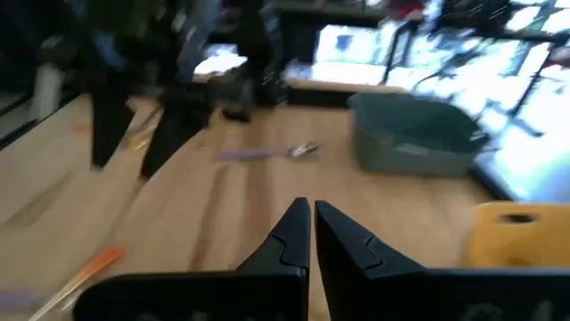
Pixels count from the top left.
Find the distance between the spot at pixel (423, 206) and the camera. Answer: 15.9 inches
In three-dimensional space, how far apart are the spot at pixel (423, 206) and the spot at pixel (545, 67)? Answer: 124.0 inches
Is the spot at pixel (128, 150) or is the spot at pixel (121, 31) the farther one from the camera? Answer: the spot at pixel (128, 150)
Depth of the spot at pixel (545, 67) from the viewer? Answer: 101.2 inches
